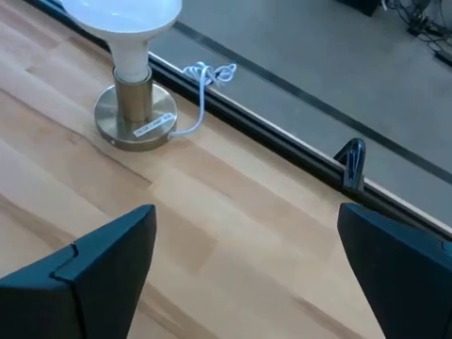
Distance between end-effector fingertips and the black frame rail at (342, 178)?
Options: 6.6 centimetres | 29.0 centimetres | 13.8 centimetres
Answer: 29.0 centimetres
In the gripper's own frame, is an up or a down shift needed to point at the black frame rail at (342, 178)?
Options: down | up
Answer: down
